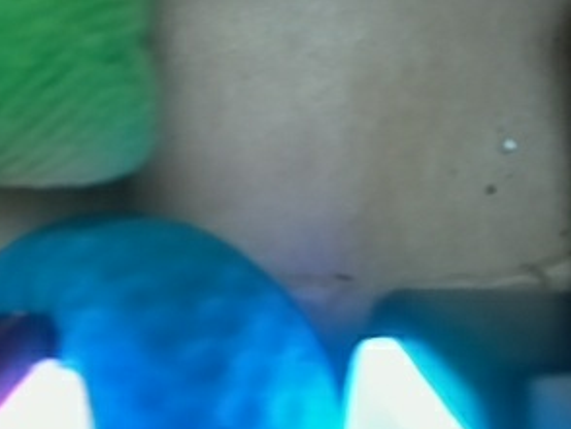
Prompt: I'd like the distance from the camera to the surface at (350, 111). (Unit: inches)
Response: 2.9 in

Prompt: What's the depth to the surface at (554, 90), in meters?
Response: 0.079 m

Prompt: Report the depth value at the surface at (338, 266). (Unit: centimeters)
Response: 7.5 cm

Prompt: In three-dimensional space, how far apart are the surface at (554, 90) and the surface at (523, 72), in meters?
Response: 0.004 m

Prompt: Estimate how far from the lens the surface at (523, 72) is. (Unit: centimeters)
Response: 7.8 cm

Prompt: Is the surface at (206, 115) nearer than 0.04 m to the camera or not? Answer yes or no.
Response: no

